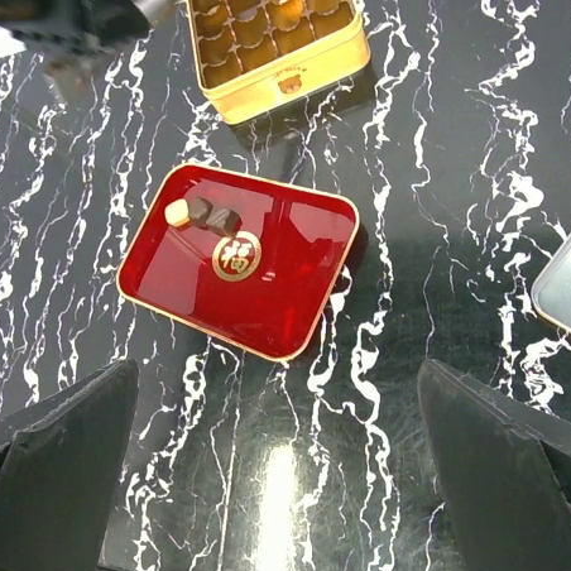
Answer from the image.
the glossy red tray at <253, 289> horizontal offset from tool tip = Left 0.026 meters.
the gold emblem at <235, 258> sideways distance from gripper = Left 0.045 meters.
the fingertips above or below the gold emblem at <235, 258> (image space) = Below.
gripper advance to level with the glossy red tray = 0.251 meters.
